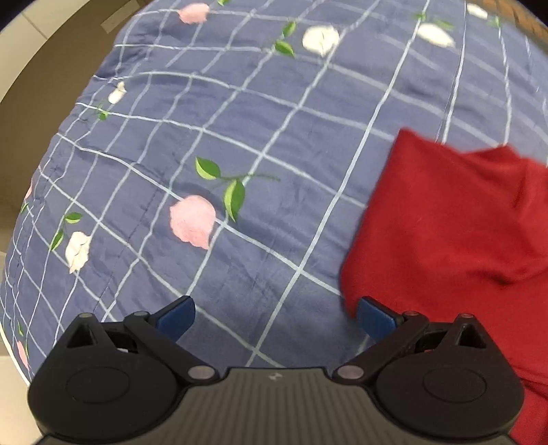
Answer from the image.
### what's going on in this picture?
a black gripper is positioned over a grey-blue cloth patterned with white lines, flowers and green leaves, with a crumpled piece of red fabric on the right.

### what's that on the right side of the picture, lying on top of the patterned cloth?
a crumpled red cloth, maybe a shirt

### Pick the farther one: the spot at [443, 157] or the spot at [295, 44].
the spot at [295, 44]

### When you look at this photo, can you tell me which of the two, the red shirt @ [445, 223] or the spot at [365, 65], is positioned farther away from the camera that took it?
the spot at [365, 65]

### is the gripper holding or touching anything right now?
it doesn't look like it's holding anything

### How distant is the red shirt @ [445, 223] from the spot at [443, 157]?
5.6 cm

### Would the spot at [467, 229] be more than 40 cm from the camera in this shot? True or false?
false

